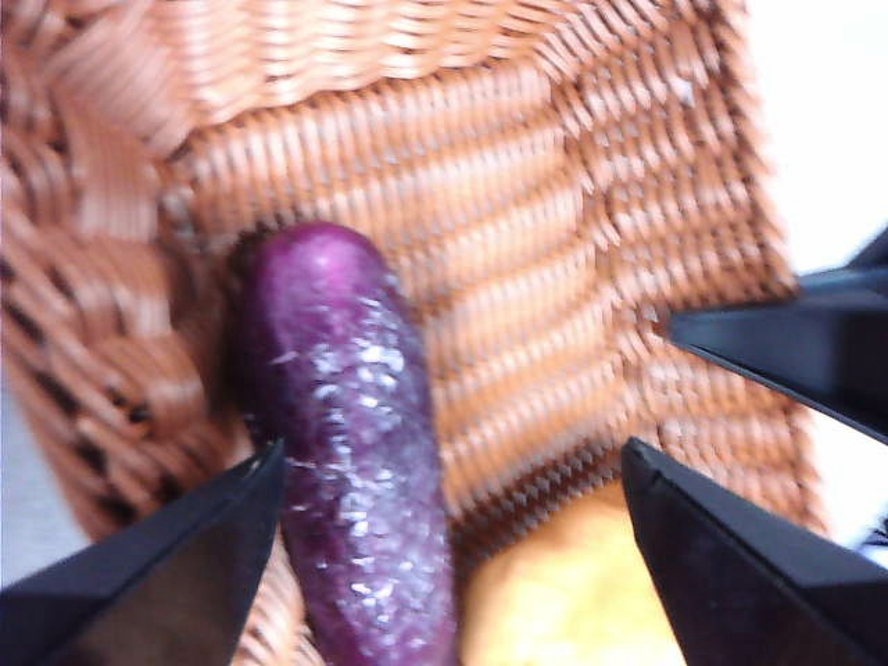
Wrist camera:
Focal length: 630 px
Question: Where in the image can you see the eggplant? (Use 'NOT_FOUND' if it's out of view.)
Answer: (347,446)

